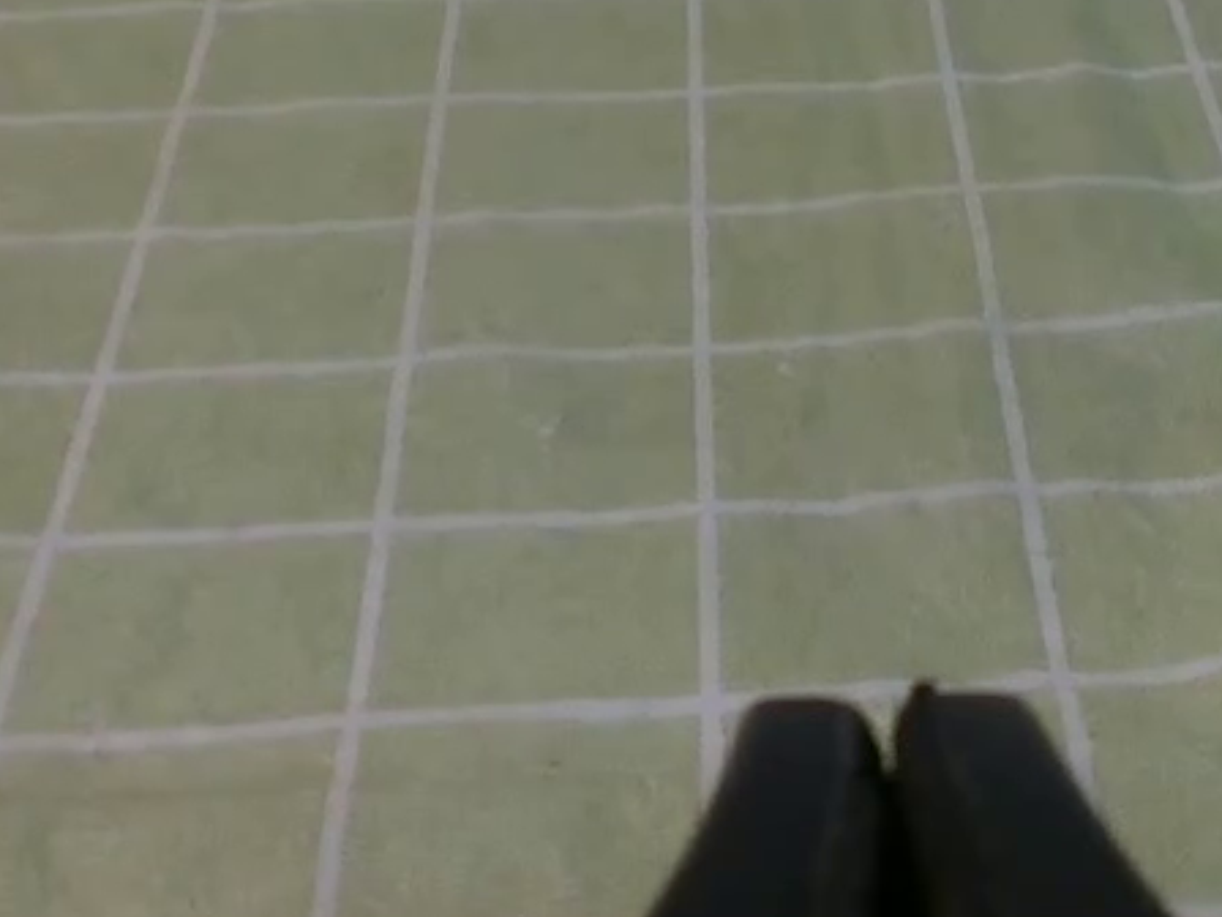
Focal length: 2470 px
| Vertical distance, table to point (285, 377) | 0.0 cm. |
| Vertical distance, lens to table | 23.6 cm. |
